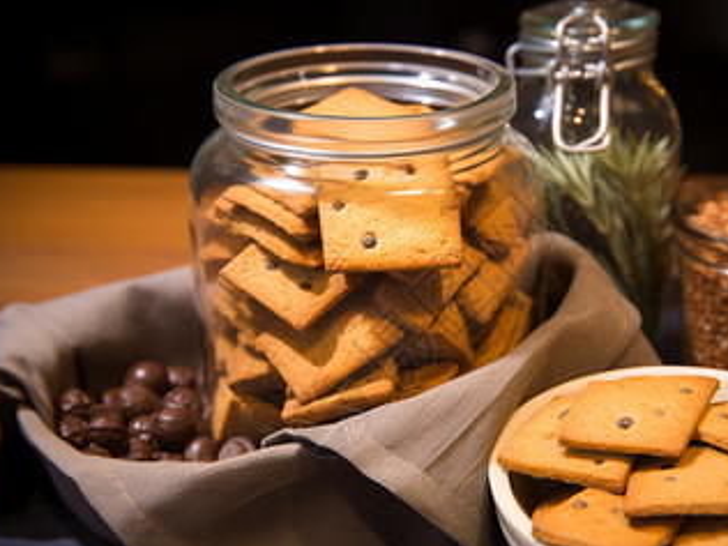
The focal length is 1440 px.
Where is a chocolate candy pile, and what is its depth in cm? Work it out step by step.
Location: (146, 418)
Opposite edges: (61, 411), (254, 443)
Size in the image = √((254 - 61)² + (443 - 411)²) = 196 px
Physical size ≈ 7.7 cm
Depth = focal length · physical size / size in the image = 1440 · 7.7 / 196 = 56.6 cm
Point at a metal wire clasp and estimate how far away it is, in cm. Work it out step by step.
Location: (581, 74)
Opposite edges: (581, 8), (581, 150)
Size in the image = 150 - 8 = 142 px
Physical size ≈ 6.0 cm
Depth = focal length · physical size / size in the image = 1440 · 6.0 / 142 = 60.8 cm
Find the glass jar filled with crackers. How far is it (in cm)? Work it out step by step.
Location: (358, 229)
Opposite edges: (261, 436), (441, 49)
Size in the image = √((441 - 261)² + (436 - 49)²) = 427 px
Physical size ≈ 15.5 cm
Depth = focal length · physical size / size in the image = 1440 · 15.5 / 427 = 52.3 cm
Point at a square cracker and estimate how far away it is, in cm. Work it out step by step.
Location: (639, 413)
Opposite edges: (558, 429), (710, 399)
Size in the image = √((710 - 558)² + (429 - 399)²) = 155 px
Physical size ≈ 5.3 cm
Depth = focal length · physical size / size in the image = 1440 · 5.3 / 155 = 49.2 cm
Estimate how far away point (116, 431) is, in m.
0.557
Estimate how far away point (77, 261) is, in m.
0.773
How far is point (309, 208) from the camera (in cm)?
51.2
